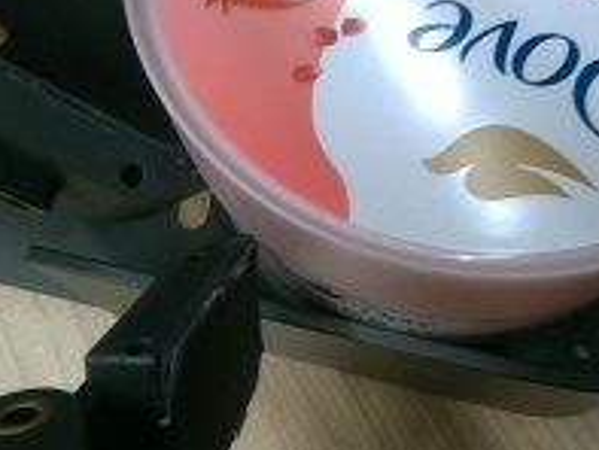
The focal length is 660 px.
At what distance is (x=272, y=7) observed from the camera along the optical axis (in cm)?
9.1

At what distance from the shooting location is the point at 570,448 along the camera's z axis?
5.20 inches

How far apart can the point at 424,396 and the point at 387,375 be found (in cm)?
1.2

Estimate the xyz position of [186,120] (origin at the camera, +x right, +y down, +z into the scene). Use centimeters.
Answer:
(-1.3, -1.2, 8.1)

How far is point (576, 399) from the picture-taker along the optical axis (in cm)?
9.9

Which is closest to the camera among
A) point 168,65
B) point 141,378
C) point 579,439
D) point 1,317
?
point 141,378

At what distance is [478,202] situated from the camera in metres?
0.079

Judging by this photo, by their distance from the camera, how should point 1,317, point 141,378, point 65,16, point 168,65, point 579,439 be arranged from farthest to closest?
1. point 65,16
2. point 1,317
3. point 579,439
4. point 168,65
5. point 141,378

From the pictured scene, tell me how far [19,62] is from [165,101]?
11.9 centimetres

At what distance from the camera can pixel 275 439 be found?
142 millimetres

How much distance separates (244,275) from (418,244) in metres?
0.025

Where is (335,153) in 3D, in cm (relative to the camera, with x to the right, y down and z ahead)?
(0.5, -0.9, 8.4)

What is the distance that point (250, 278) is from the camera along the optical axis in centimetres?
9.3

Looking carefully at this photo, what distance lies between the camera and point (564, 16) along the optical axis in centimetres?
8.5

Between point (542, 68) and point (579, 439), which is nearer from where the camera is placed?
point (542, 68)

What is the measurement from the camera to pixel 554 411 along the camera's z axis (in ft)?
0.422

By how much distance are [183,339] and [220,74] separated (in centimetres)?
3.6

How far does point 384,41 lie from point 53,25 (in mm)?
135

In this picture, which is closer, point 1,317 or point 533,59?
point 533,59

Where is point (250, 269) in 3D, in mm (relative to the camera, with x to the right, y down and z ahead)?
(-6, 6, 93)

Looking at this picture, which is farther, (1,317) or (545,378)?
(1,317)

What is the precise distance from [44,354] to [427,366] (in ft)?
0.314

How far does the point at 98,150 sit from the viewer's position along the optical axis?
11.4 centimetres
